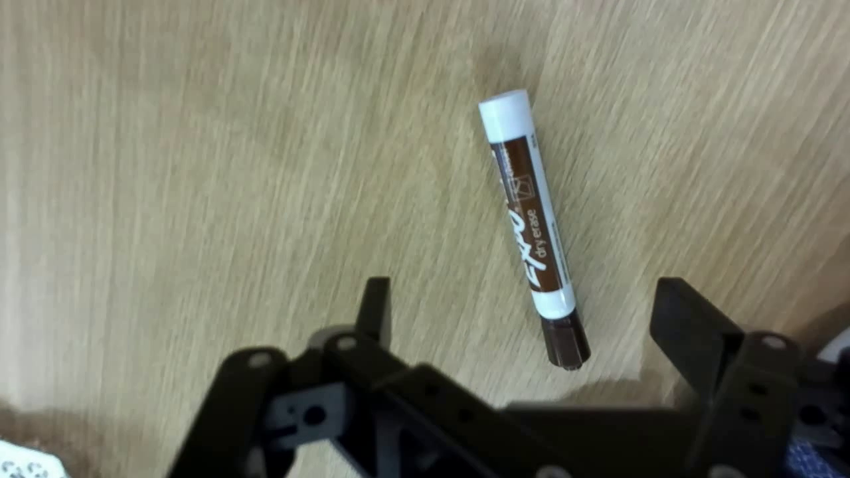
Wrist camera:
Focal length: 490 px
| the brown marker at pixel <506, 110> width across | 0.016 m |
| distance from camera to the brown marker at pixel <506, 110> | 0.170 m |
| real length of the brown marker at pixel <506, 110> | 0.115 m |
